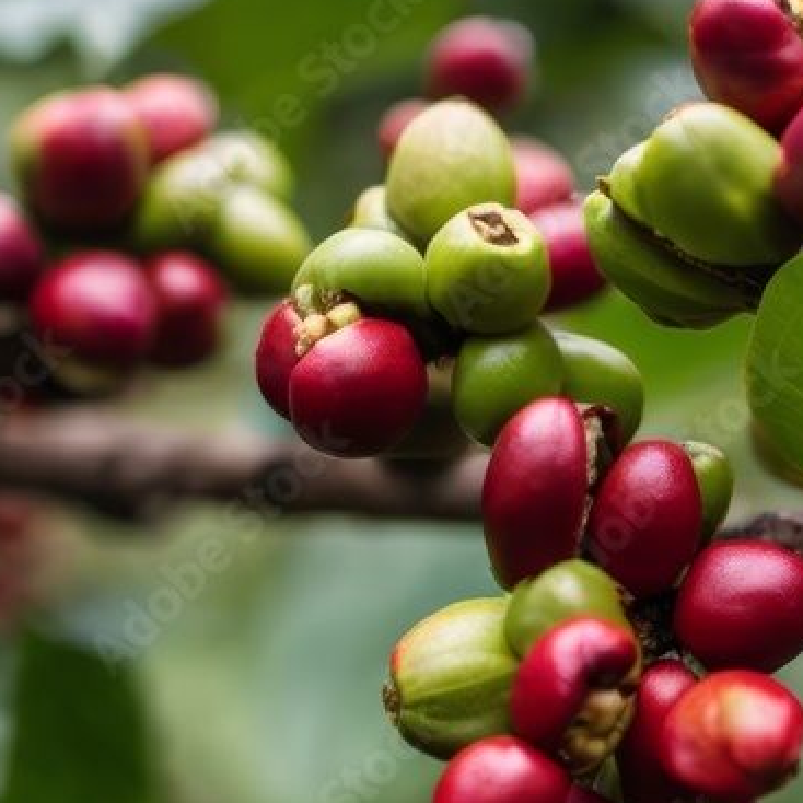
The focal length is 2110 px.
### Hey, how wide's the green coffee cherry at column 712, row 189 (meters)?
Roughly 0.014 meters.

### Work out how long the ripe red berry at column 539, row 489 is. [meters]
Roughly 0.016 meters.

### Using depth, how far is the green coffee cherry at column 712, row 189 from the ripe red berry at column 539, row 489 (meters)?
Roughly 0.026 meters.

